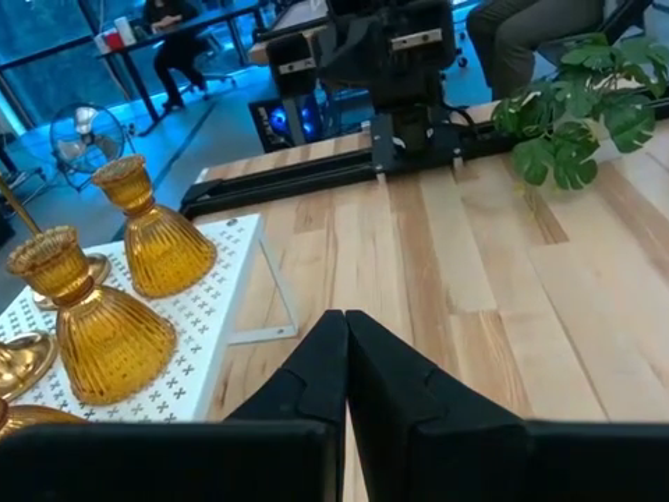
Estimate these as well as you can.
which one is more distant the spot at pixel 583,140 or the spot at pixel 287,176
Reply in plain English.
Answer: Out of the spot at pixel 583,140 and the spot at pixel 287,176, the one further from the camera is the spot at pixel 287,176.
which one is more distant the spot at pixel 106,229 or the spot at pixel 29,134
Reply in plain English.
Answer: Out of the spot at pixel 106,229 and the spot at pixel 29,134, the one further from the camera is the spot at pixel 29,134.
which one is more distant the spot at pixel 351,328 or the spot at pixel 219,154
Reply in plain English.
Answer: Out of the spot at pixel 351,328 and the spot at pixel 219,154, the one further from the camera is the spot at pixel 219,154.
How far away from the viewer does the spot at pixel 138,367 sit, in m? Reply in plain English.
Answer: The camera is separated from the spot at pixel 138,367 by 0.258m.
